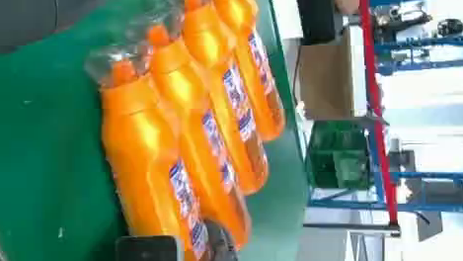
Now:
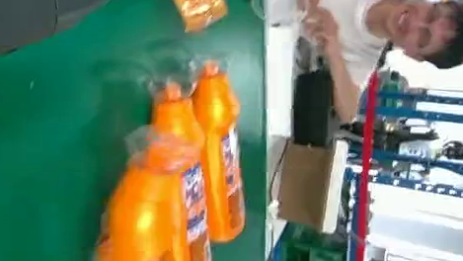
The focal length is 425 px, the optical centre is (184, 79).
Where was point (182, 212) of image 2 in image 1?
[230, 112]
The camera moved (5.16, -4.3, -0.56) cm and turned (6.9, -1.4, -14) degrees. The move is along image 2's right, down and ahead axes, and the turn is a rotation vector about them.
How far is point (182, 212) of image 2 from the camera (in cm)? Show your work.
In image 1: (230, 112)
Lens distortion: small
With the camera's turn undone = (230, 112) rotated by (-6.9, 1.4, 14) degrees = (226, 176)
Parallax in x = 226 - 182 = 44 px
Pixels from centre = 226 - 184 = 42 px
Depth = (focal length * move right - pixels from centre * move ahead) / parallax = (425 * 5.16 - 42 * (-0.56)) / 44 = (2193 - (-23.52)) / 44 = 2216.52 / 44 = 50.4 cm
